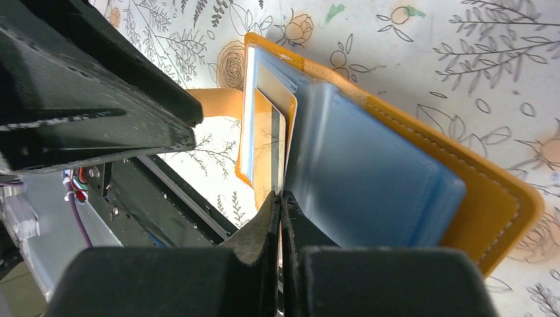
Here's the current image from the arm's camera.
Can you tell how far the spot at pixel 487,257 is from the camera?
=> 8.9 centimetres
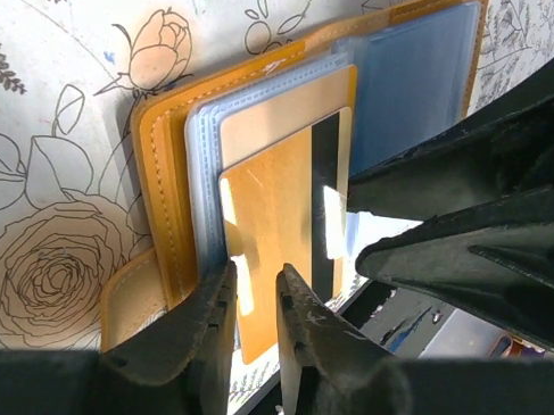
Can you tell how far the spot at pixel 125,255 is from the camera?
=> 12.5 centimetres
